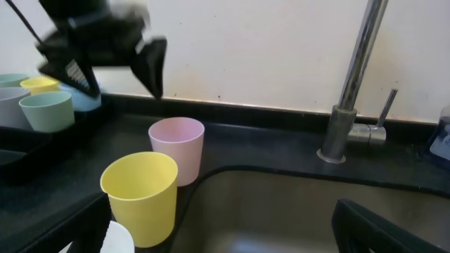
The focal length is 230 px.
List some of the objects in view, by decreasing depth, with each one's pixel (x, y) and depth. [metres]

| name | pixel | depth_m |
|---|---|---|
| dish soap bottle | [439, 144] | 0.403 |
| light green cup | [48, 112] | 0.377 |
| metal faucet | [342, 127] | 0.372 |
| pink cup | [181, 139] | 0.362 |
| black tray | [24, 155] | 0.330 |
| sink | [236, 211] | 0.322 |
| yellow cup | [140, 187] | 0.274 |

